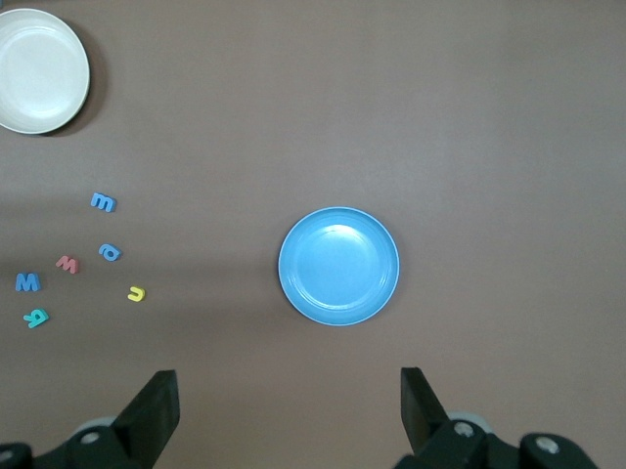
From where this photo was taken, how far away is the blue letter at (101, 200), in cm? Digits only.
=> 63.9
the blue plate at (337, 259) how wide
I need it in cm. Digits only.
=> 19.6
Looking at this photo, what's the depth of the blue plate at (337, 259), in cm? Digits only.
=> 63.7
